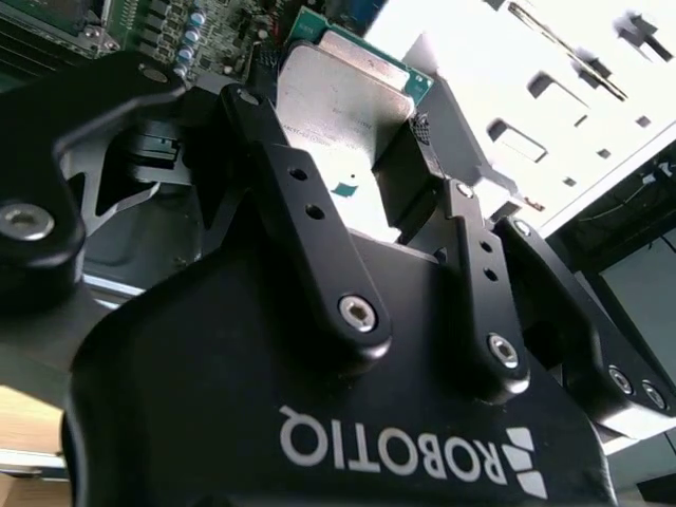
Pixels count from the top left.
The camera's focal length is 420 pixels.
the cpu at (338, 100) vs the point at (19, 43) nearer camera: The cpu at (338, 100)
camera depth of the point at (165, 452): 2.0 in
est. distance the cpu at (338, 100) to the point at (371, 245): 2.9 in
